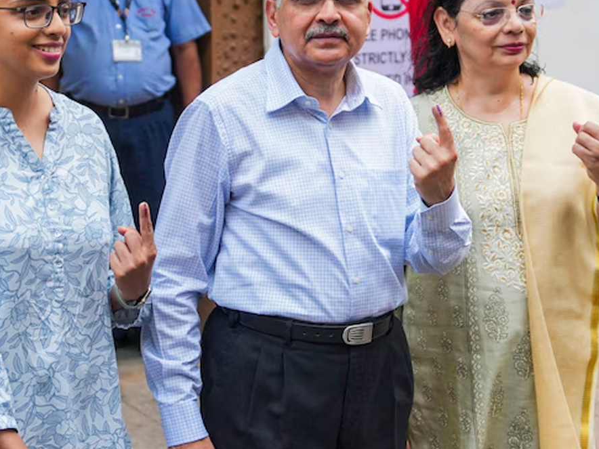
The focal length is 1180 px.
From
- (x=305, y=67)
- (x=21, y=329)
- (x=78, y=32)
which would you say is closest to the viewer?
(x=21, y=329)

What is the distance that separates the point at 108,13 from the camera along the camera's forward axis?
16.6ft

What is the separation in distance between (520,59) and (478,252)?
20.7 inches

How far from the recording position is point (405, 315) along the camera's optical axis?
3233mm

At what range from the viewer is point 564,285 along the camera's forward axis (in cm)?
307

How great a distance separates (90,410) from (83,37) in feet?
9.66

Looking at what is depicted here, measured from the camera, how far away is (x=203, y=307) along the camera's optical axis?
540 centimetres

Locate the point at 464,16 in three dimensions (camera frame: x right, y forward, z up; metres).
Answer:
(0.44, 3.16, 0.56)

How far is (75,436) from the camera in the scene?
234 cm

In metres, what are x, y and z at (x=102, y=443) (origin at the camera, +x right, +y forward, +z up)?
(-0.40, 2.41, -0.45)

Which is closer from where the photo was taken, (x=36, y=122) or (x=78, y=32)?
(x=36, y=122)

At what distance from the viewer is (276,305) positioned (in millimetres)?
2547

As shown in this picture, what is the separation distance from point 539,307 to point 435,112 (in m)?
0.76

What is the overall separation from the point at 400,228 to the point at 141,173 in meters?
2.73

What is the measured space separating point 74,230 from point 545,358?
1324mm

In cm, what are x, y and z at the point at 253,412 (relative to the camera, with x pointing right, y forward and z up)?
(-10, 259, -41)

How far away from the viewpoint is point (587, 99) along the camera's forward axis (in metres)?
3.16

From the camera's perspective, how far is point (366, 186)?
104 inches

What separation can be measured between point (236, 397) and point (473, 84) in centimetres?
116

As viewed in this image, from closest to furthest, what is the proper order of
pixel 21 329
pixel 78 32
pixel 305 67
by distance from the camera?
1. pixel 21 329
2. pixel 305 67
3. pixel 78 32

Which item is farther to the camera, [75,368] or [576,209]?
[576,209]

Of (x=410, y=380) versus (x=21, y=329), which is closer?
(x=21, y=329)

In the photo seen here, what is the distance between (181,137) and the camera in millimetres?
2620
